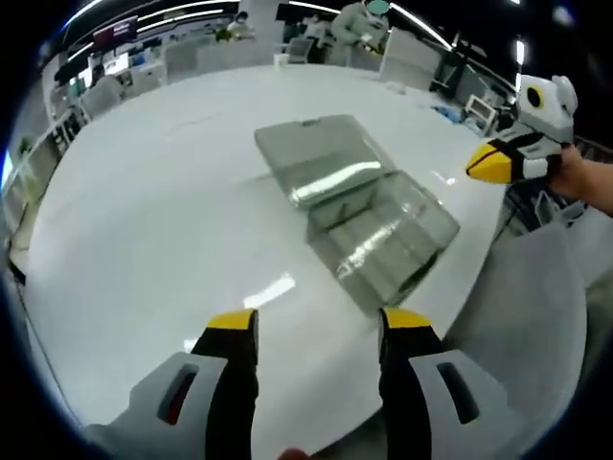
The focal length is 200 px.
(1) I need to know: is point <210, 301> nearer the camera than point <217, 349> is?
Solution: no
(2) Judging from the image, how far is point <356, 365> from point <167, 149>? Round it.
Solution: Close to 44 centimeters.
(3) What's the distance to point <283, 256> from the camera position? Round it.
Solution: The depth is 21 centimeters.
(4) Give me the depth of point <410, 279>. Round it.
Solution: I'd estimate 20 centimeters.
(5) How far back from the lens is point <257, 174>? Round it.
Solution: It's about 28 centimeters away.
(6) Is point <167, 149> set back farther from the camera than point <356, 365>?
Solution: yes
